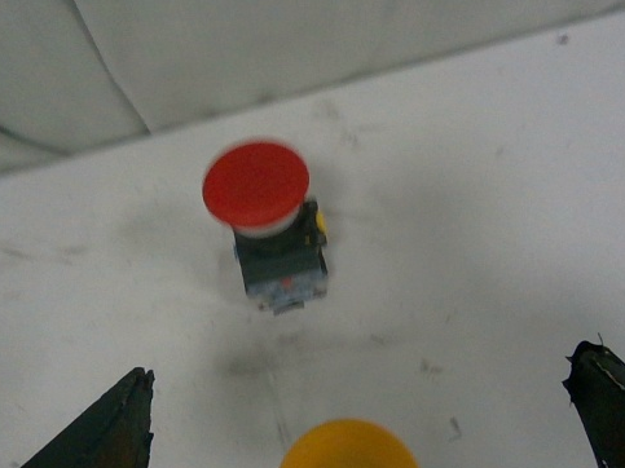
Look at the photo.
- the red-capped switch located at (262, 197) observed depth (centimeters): 17.6
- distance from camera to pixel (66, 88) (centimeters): 24.7
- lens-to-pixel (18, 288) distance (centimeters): 25.5
